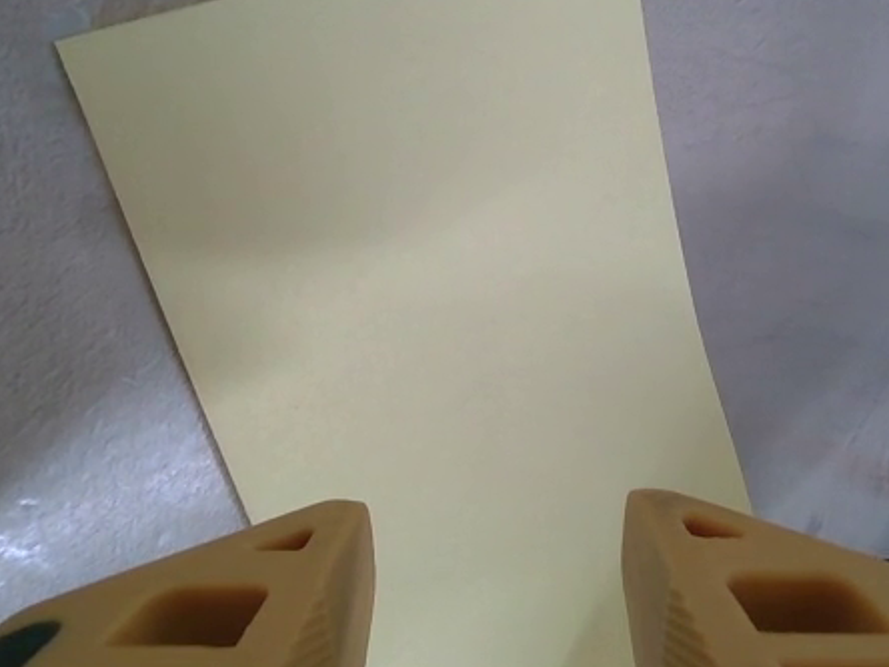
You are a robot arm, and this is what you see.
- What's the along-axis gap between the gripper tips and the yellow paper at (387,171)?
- 5.2 cm.
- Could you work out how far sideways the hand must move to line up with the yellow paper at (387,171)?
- Left 1.7 cm.
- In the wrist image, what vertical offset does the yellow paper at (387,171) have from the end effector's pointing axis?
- Up 2.5 cm.
